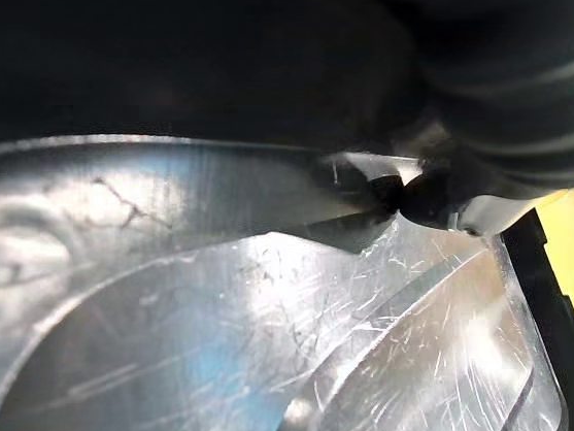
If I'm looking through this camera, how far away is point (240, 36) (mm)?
47
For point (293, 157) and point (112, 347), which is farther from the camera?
point (293, 157)
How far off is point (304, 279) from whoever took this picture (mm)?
76
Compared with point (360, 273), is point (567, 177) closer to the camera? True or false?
True
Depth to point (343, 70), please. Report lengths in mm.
76
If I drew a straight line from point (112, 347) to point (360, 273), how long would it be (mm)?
64
